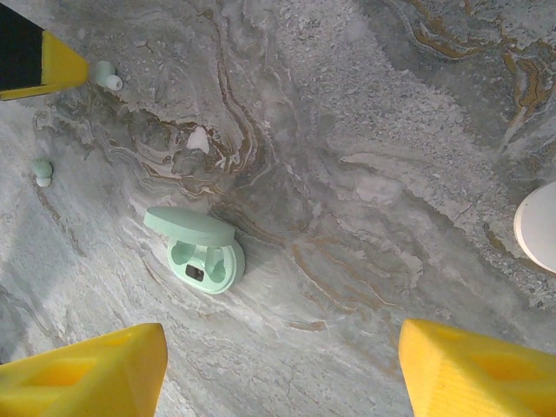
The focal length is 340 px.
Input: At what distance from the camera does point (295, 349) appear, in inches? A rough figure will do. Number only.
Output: 8
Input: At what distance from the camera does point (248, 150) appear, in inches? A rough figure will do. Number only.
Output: 9
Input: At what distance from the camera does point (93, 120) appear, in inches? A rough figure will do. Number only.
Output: 12
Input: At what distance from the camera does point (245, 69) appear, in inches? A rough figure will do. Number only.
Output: 9
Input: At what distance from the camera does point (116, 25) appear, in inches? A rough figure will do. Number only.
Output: 11
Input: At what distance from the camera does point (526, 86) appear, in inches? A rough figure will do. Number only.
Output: 6
